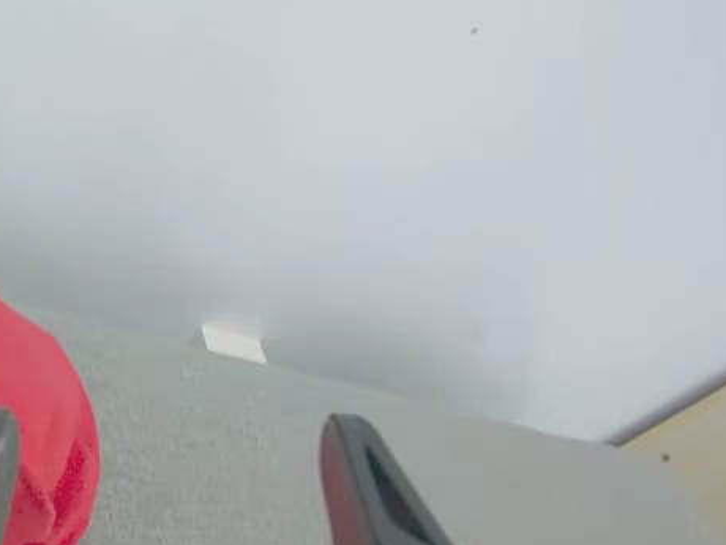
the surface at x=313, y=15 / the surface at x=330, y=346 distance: 31.8 centimetres
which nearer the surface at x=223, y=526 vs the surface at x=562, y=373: the surface at x=223, y=526
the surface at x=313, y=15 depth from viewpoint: 51.8 centimetres
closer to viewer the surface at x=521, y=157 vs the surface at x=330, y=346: the surface at x=521, y=157
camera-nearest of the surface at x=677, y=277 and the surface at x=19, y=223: the surface at x=19, y=223
